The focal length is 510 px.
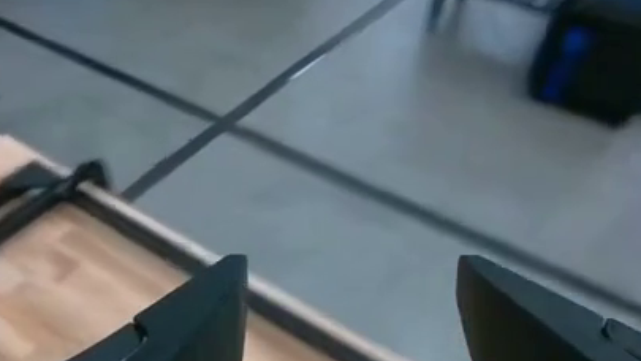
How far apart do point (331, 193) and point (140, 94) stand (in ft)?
3.549

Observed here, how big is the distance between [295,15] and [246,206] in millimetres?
1659

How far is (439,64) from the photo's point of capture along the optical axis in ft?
9.538

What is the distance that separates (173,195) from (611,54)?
6.894 feet

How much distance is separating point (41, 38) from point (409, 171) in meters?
2.047

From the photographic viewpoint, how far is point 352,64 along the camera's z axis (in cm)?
281.9

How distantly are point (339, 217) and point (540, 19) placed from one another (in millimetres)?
2373

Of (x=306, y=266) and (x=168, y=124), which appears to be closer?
(x=306, y=266)

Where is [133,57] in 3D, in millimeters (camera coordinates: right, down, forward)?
(-967, -633, 2674)

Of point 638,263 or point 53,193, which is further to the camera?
point 638,263

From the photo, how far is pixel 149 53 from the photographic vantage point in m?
2.715

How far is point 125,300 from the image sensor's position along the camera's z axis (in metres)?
0.597

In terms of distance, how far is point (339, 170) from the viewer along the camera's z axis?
2.162 metres

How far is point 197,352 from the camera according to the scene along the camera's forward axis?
0.072m

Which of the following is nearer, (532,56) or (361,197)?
(361,197)

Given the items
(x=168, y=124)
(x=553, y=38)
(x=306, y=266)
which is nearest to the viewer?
(x=306, y=266)

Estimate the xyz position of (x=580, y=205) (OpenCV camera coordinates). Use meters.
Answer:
(1.080, 0.103, 2.151)

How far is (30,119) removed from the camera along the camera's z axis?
2235 millimetres

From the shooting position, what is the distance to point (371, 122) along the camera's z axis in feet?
7.997

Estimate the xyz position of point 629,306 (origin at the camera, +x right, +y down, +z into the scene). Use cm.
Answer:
(107.4, 43.9, 178.3)

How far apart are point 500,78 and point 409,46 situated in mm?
551

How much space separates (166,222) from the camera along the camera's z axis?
1864 millimetres

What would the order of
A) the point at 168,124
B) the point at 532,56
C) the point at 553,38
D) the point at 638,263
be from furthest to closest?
the point at 532,56
the point at 553,38
the point at 168,124
the point at 638,263
